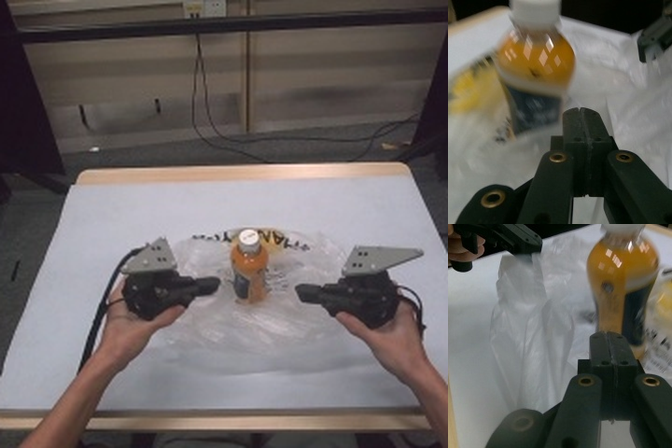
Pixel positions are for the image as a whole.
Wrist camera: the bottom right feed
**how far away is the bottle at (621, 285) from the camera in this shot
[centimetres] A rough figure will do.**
15 centimetres

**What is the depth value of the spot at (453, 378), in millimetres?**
275 millimetres

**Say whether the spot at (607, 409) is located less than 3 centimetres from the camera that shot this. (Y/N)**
N

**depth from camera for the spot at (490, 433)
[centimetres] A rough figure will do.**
22 centimetres

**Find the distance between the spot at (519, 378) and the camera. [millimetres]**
248 millimetres

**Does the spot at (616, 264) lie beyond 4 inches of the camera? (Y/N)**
Y

